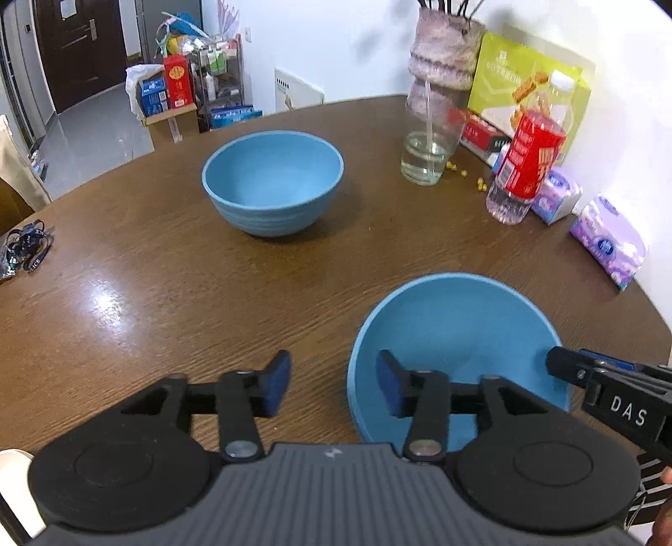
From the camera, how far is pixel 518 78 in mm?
369

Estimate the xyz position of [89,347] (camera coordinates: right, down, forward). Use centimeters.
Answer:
(-25.3, 7.0, 24.3)

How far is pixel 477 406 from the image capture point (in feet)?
0.278

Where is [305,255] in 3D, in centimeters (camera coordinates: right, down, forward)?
(-3.1, -2.5, 33.1)

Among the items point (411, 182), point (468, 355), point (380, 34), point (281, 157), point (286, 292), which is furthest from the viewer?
point (380, 34)

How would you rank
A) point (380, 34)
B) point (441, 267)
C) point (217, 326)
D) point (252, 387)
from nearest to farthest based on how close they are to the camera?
point (252, 387) → point (217, 326) → point (441, 267) → point (380, 34)

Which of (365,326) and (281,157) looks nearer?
(365,326)

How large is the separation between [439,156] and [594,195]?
316 mm

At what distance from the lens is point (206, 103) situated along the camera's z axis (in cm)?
160.4

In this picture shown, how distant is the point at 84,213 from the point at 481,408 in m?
0.523

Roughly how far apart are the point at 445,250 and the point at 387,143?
0.242 metres

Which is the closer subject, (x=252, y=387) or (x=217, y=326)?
(x=252, y=387)

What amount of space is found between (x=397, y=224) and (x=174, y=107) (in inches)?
65.48

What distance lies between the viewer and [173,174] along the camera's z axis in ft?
1.345

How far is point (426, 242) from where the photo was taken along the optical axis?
35.7 cm

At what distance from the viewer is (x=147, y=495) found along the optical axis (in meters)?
0.039

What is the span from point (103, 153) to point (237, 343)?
257.0 cm

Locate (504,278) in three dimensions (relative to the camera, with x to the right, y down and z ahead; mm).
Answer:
(199, -1, 333)

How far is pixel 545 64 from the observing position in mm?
309

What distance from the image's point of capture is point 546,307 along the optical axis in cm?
31.3

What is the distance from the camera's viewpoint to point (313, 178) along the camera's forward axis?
1.191 ft

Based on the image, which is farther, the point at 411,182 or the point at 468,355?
the point at 411,182

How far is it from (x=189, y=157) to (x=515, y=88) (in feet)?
1.800
